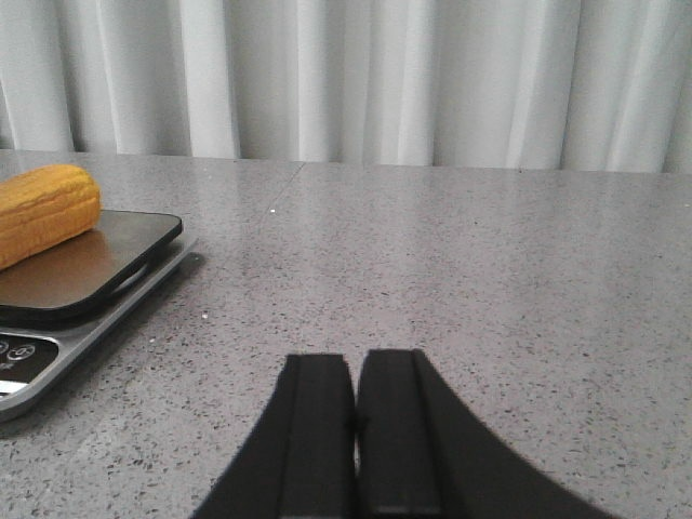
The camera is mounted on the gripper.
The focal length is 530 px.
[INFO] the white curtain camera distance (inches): 25.5
